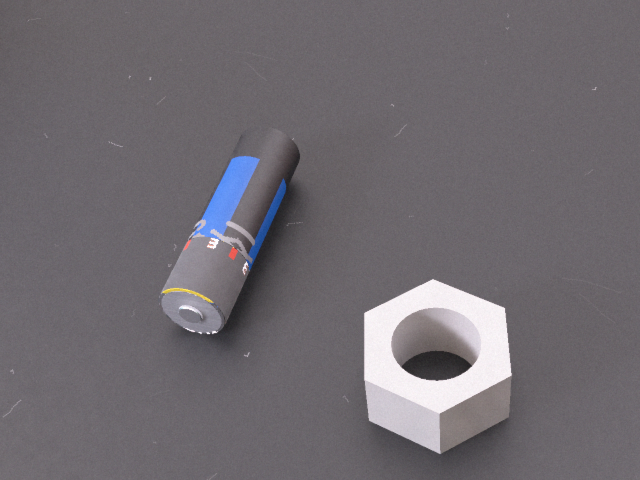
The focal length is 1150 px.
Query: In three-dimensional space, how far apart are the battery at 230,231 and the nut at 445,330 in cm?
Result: 7.1 centimeters
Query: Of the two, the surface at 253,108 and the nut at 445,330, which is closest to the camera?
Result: the nut at 445,330
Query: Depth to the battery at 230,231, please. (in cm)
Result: 34.3 centimeters
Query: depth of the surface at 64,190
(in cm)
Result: 39.0 centimeters
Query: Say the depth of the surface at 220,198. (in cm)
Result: 35.2 centimeters
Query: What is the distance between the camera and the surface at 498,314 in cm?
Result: 31.4 centimeters
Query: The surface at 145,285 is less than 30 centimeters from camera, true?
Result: no
